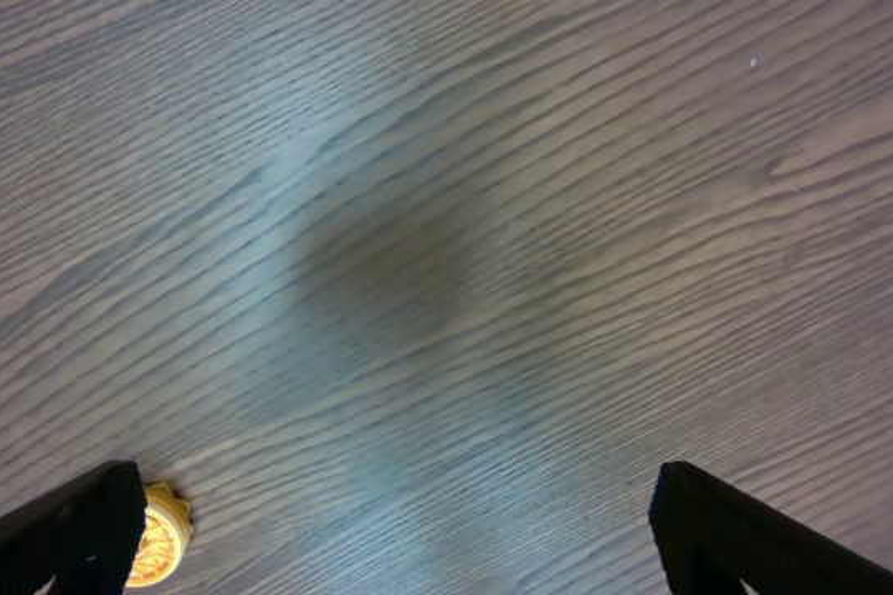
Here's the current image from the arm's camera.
Please tell me if, in the camera image, the end effector must shift up or down to be aimed at the yellow disc.
Move down in the image.
The gripper must shift which way to line up with the yellow disc, left or right?
For the yellow disc, it's left.
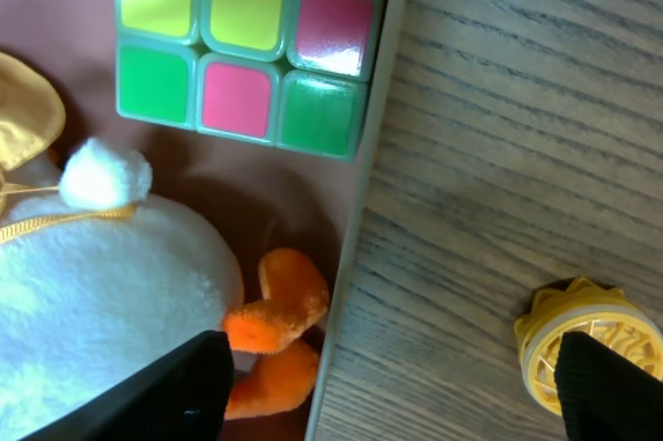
Please tell me if, in the camera image, the end effector must shift up or down to be aimed at the cube near (154, 64).
Move up in the image.
The gripper must shift which way to line up with the cube near (154, 64), left or right?
For the cube near (154, 64), it's left.
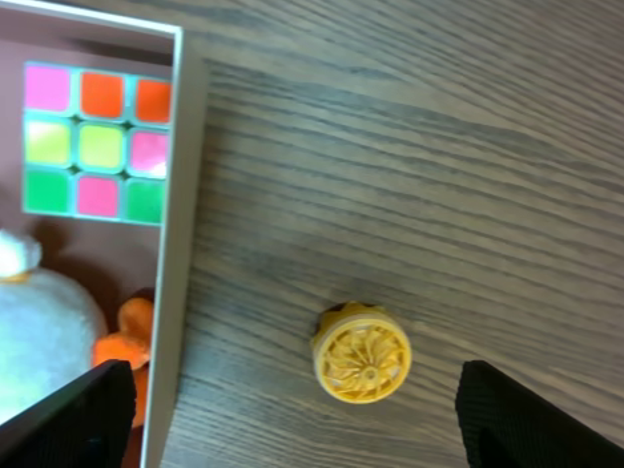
The gripper must shift which way to line up with the yellow disc, left or right?
For the yellow disc, it's right.
